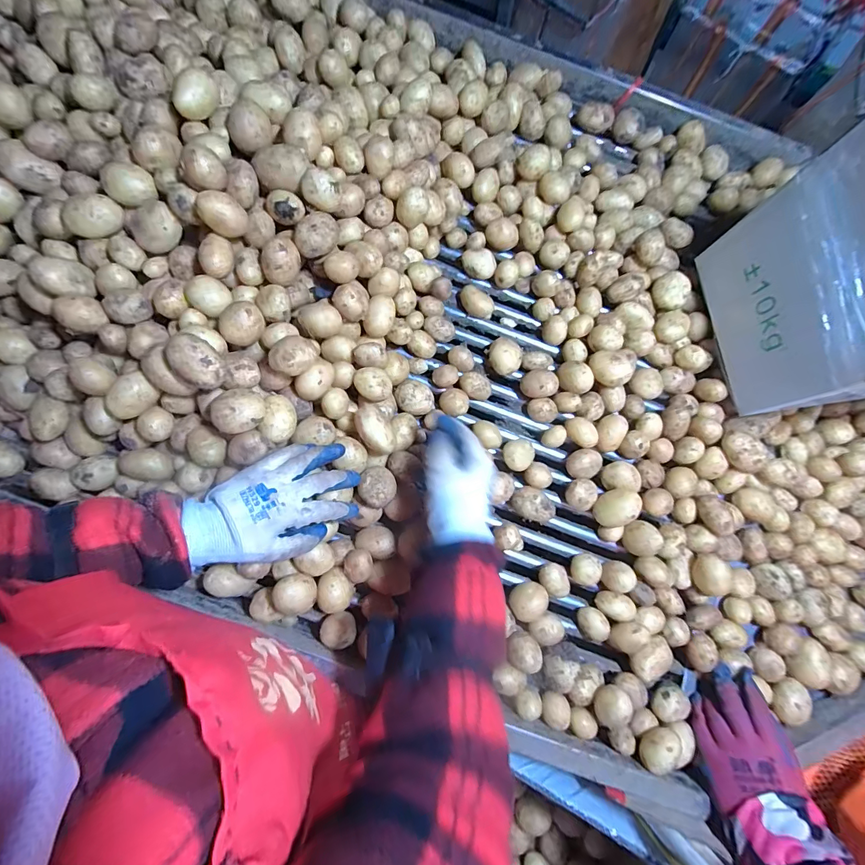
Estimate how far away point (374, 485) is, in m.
0.486
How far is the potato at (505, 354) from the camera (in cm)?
59.1
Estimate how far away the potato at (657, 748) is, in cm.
47.6
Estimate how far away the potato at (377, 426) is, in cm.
50.6
